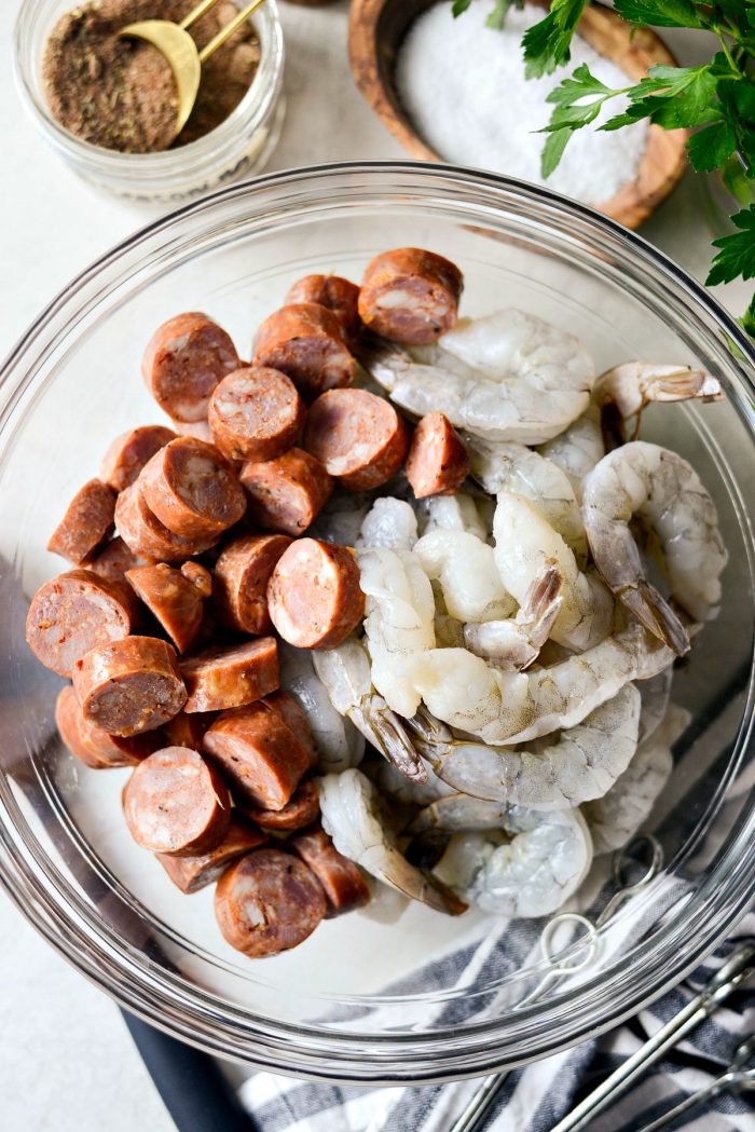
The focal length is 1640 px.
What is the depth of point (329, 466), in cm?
47.1
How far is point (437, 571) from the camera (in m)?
0.450
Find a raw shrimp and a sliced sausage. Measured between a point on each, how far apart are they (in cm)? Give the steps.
Raw shrimp: pixel (533, 687), depth ≈ 43.8 cm
Sliced sausage: pixel (129, 685), depth ≈ 43.7 cm
Difference in the image plane ≈ 10.8 cm
Depth difference = 43.8 − 43.7 = 0.1 cm
Total distance = √(difference in the image plane² + depth difference²) = √(10.8² + 0.1²) = 10.8 cm
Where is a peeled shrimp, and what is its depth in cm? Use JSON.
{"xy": [493, 377], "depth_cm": 48.1}
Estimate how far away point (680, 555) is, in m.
0.471
